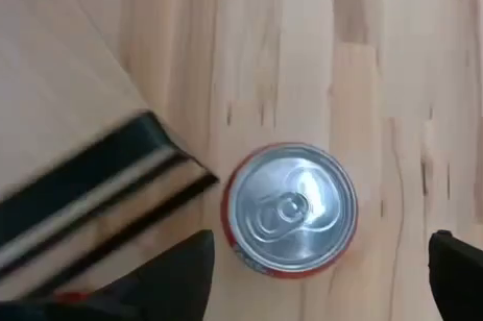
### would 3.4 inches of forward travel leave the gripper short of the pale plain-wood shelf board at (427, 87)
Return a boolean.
true

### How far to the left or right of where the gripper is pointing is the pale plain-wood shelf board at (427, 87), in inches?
right by 4.0 inches

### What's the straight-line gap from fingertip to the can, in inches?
roughly 1.2 inches

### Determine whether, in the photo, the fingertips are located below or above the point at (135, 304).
above

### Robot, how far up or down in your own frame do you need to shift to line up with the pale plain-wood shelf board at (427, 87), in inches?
up by 1.5 inches

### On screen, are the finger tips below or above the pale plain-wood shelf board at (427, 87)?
below

